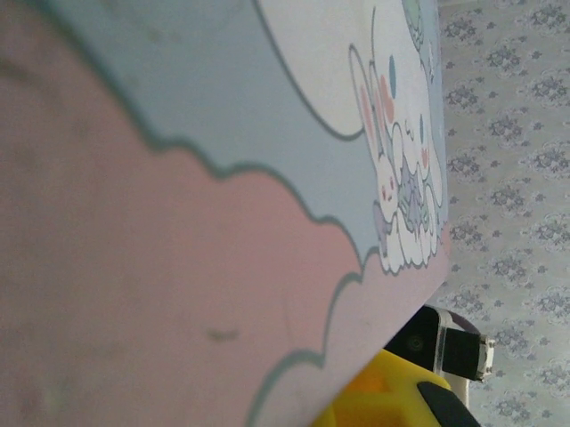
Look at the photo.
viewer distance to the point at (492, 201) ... 0.578 meters
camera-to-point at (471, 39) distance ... 0.589 meters
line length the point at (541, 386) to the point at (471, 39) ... 0.585 meters
